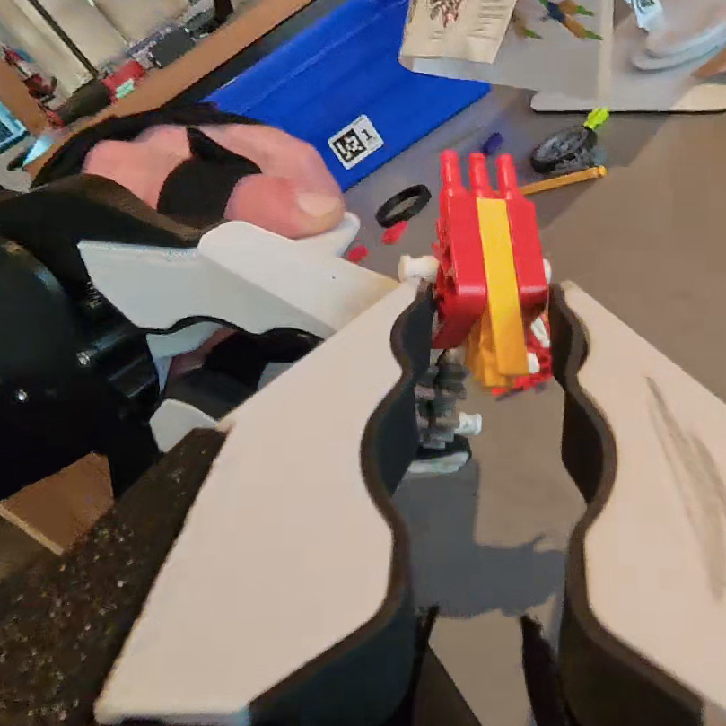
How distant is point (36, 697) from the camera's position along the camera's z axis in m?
0.070

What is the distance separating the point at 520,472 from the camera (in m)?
0.277

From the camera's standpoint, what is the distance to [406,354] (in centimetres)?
11.7

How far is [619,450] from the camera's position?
0.288ft

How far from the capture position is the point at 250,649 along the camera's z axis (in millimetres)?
70
